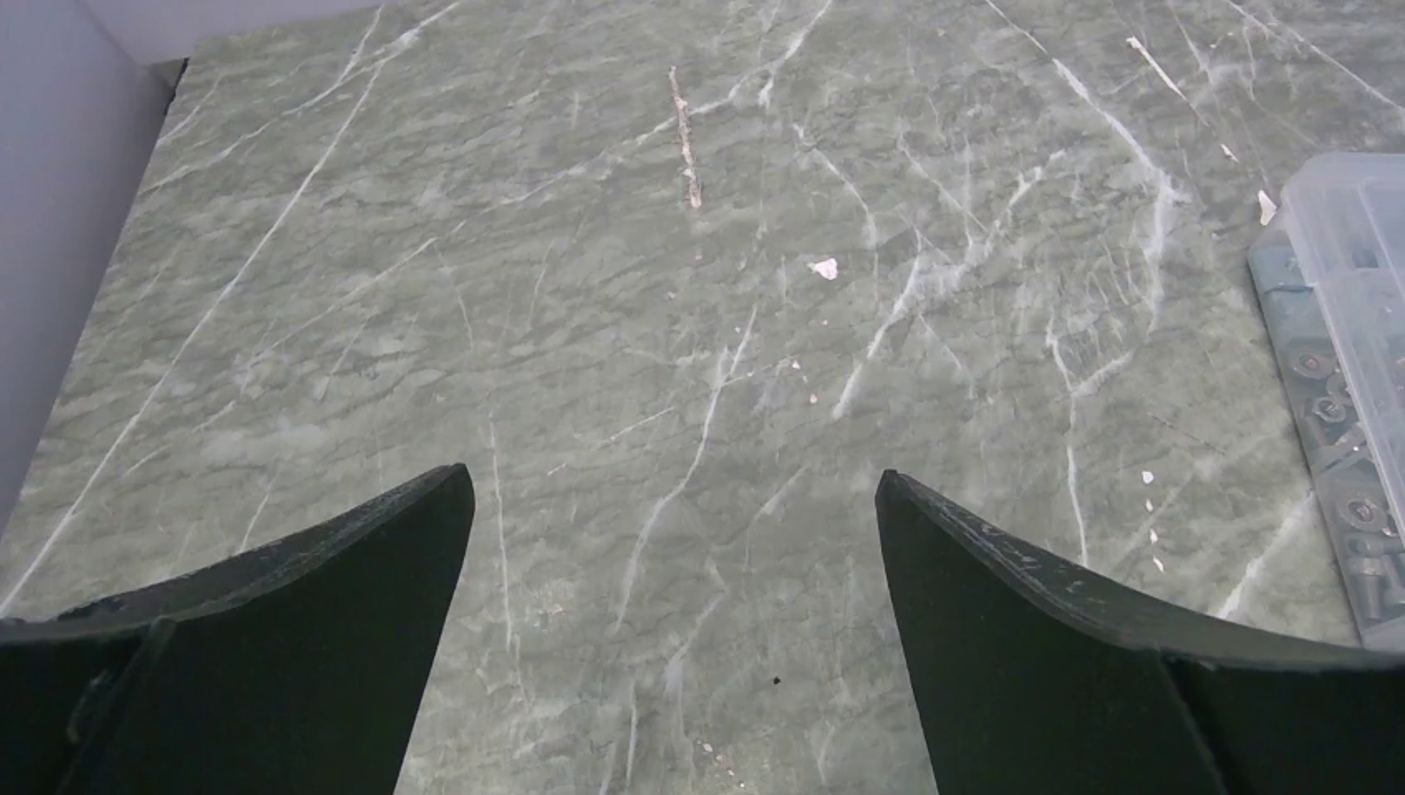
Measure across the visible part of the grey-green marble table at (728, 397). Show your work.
Actual size: about 47.0 cm
Edges: (60, 397), (1281, 397)
Apparent size = 1281 - 60 = 1221 px
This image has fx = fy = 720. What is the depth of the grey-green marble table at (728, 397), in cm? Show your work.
Distance = focal length * actual size / apparent size = 720 * 47.0 / 1221 = 27.7 cm
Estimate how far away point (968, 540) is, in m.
0.103
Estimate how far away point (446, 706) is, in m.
0.216
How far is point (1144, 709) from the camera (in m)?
0.060
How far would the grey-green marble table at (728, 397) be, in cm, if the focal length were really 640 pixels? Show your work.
Distance = focal length * actual size / apparent size = 640 * 47.0 / 1221 = 24.6 cm
